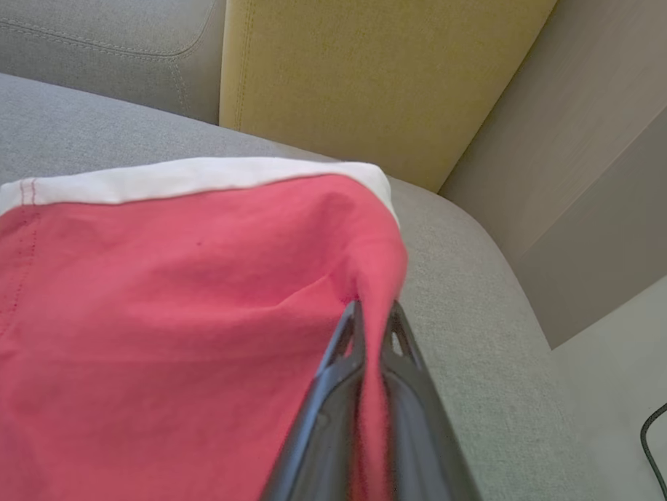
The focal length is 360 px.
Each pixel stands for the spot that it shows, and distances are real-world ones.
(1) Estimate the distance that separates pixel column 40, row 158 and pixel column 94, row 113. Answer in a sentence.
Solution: A string stretched from pixel column 40, row 158 to pixel column 94, row 113 would measure 0.069 meters.
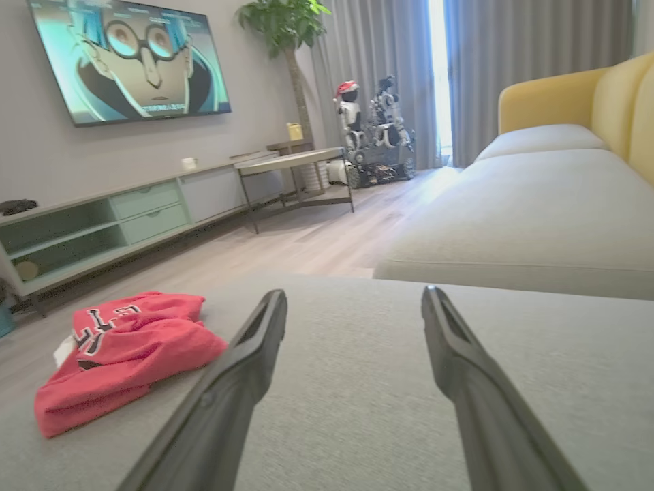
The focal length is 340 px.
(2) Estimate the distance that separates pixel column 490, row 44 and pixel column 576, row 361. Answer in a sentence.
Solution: A string stretched from pixel column 490, row 44 to pixel column 576, row 361 would measure 3.699 meters.
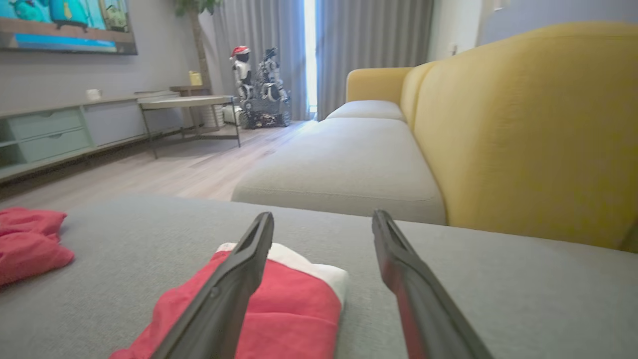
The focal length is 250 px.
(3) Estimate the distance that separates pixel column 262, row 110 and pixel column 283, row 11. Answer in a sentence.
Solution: A string stretched from pixel column 262, row 110 to pixel column 283, row 11 would measure 1.362 meters.
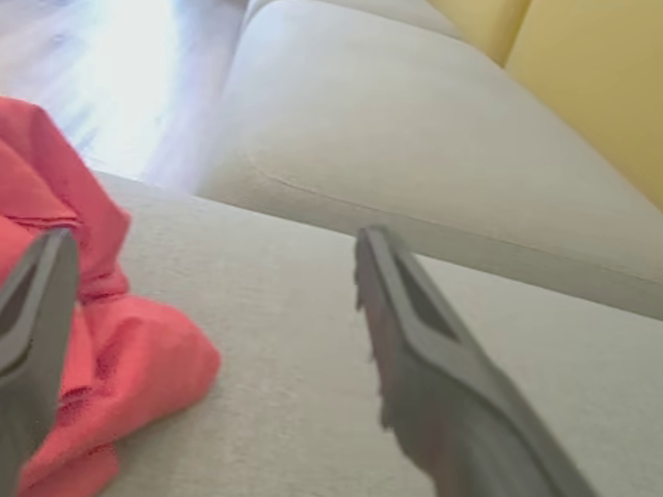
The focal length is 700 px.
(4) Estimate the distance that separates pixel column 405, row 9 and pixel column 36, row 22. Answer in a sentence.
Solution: A string stretched from pixel column 405, row 9 to pixel column 36, row 22 would measure 1.146 meters.
